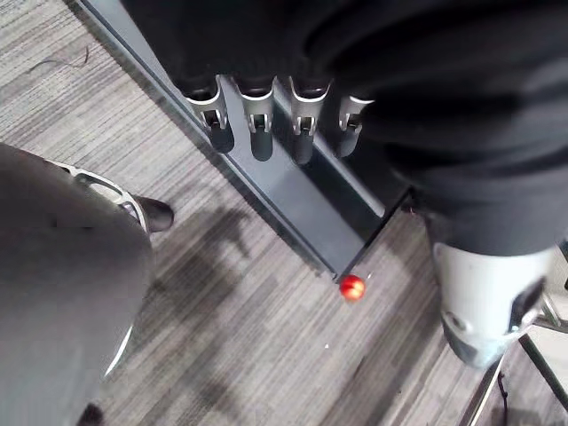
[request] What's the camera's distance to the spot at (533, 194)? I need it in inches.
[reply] Somewhere near 2.4 in.
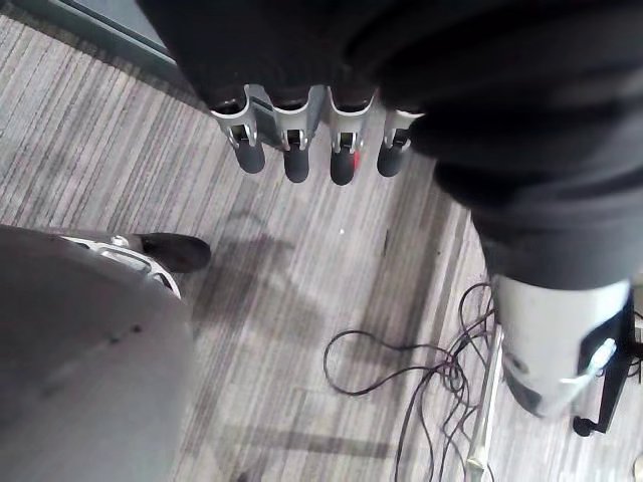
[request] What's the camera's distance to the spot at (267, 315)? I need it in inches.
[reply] Somewhere near 24.3 in.
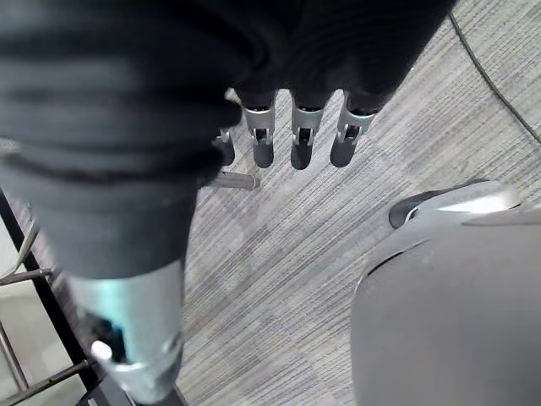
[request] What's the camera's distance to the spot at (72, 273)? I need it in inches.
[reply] Somewhere near 2.4 in.
